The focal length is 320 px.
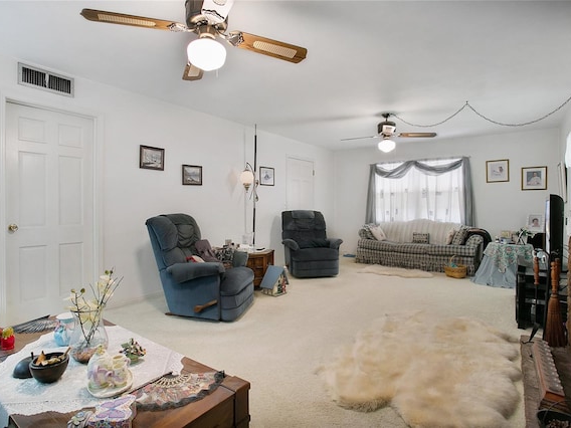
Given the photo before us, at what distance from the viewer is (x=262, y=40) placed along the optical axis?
1.90 m

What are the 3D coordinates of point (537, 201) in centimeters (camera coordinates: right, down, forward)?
(430, -21, 556)

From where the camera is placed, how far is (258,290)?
13.8 feet

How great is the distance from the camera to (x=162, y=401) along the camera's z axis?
48.2 inches

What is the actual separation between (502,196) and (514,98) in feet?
8.36

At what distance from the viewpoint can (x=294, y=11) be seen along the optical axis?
2098mm

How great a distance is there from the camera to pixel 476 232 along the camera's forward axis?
5.55m

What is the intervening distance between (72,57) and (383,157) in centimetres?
587

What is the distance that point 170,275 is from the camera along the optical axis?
311cm

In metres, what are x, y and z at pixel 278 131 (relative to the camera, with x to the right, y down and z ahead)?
(-0.12, -1.43, 5.49)

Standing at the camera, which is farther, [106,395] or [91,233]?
[91,233]

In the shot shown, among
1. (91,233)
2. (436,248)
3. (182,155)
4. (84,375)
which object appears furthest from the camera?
(436,248)

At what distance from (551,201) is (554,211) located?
121 millimetres

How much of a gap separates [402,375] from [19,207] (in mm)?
3486

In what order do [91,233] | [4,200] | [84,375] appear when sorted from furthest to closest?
1. [91,233]
2. [4,200]
3. [84,375]

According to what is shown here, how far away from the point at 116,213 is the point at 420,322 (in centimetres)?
338

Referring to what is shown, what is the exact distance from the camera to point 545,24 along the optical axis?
7.51 feet

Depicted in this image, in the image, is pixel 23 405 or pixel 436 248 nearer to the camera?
pixel 23 405

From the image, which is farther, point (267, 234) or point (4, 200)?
point (267, 234)

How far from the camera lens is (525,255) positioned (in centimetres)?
450

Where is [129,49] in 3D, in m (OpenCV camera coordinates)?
(-1.30, -1.37, 2.60)

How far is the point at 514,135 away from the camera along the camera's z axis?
5.65 m

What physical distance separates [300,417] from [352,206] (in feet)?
19.7
